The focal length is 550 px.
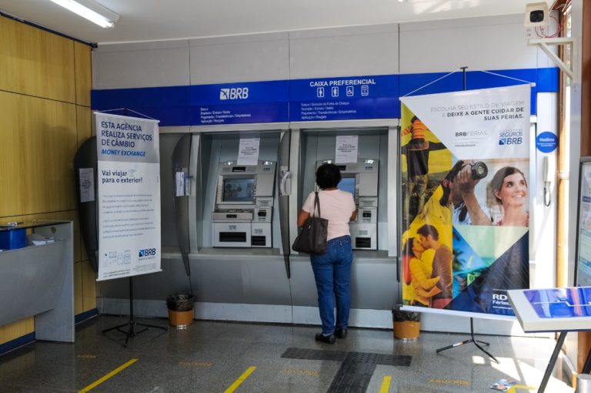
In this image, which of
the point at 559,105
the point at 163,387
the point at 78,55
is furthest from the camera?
the point at 78,55

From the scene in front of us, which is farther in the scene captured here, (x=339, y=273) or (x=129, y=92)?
(x=129, y=92)

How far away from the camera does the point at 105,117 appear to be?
4754 millimetres

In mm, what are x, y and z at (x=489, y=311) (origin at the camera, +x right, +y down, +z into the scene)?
(1429, 846, 4055)

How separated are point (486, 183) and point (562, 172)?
1.06 metres

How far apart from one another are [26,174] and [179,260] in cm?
164

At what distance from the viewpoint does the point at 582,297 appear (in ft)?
7.11

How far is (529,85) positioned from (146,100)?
12.2 ft

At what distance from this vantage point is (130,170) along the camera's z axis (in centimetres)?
496

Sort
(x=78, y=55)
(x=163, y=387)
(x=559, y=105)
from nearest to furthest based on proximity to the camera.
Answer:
1. (x=163, y=387)
2. (x=559, y=105)
3. (x=78, y=55)

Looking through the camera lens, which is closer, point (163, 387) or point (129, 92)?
point (163, 387)

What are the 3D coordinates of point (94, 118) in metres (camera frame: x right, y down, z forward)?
(-2.18, -0.84, 5.96)

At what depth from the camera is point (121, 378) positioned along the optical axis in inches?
163

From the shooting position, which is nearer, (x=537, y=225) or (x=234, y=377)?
(x=234, y=377)

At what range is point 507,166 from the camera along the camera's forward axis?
4.03 m

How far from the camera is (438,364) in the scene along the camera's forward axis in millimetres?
4328

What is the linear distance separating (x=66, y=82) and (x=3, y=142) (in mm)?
1081

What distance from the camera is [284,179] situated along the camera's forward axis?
5199mm

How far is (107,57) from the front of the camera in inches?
232

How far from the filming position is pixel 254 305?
18.3ft

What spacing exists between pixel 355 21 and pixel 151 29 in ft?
6.50

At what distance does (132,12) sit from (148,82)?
3.49 ft

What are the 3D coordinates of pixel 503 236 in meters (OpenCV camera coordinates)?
(1.52, 0.29, 4.02)
